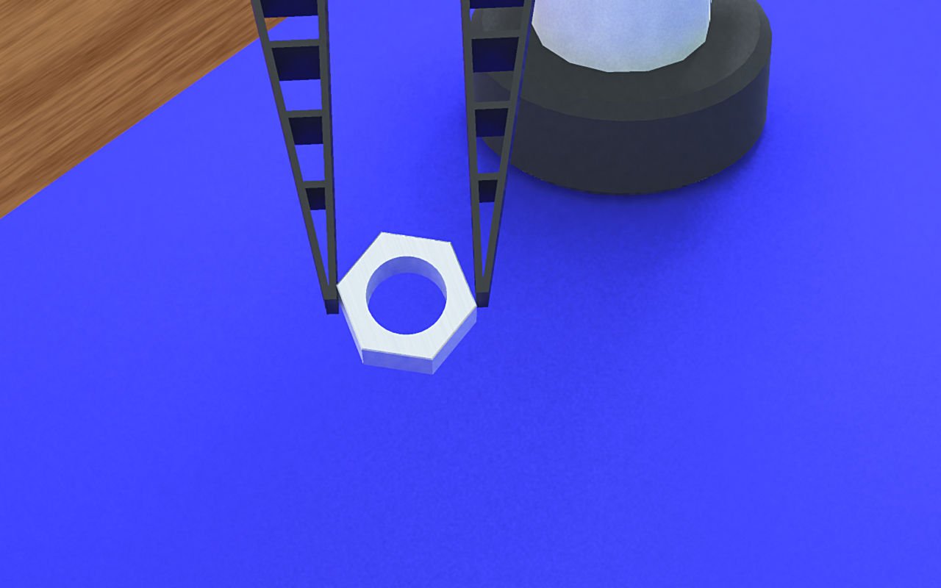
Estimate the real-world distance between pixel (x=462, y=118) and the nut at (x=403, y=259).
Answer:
34.1 centimetres
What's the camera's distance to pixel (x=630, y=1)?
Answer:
95.1 centimetres
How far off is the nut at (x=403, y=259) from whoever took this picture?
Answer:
67.0 centimetres
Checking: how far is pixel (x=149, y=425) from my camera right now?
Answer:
89.4 centimetres
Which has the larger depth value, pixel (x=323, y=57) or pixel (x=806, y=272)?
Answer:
pixel (x=806, y=272)
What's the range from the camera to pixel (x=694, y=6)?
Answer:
96.4 centimetres
